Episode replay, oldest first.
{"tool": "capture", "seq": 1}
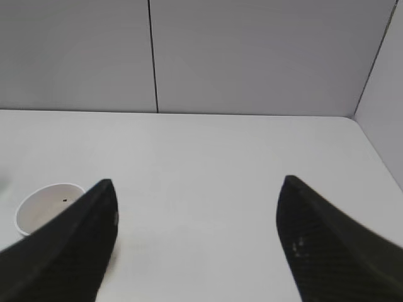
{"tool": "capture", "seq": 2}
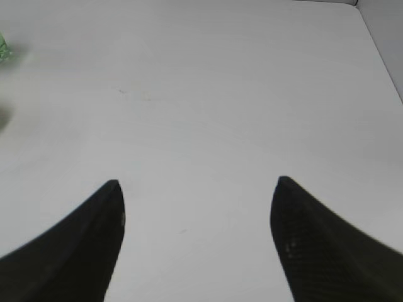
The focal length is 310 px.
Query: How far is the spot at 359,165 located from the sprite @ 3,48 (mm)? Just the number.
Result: 540
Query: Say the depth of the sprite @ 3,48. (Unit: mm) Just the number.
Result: 484
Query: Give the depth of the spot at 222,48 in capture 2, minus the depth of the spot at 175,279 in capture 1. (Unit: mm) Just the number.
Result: 173
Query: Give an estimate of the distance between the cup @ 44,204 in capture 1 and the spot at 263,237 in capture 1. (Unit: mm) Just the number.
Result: 256
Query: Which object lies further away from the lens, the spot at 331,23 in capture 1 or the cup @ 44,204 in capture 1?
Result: spot at 331,23 in capture 1
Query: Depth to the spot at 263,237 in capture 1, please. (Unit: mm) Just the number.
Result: 383
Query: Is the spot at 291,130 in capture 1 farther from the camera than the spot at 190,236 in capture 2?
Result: yes
